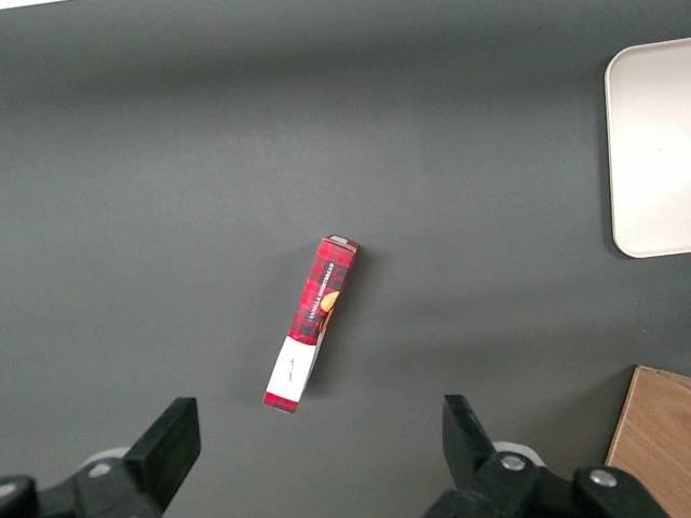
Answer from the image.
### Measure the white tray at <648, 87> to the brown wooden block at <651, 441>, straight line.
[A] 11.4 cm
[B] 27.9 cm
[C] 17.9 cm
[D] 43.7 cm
[D]

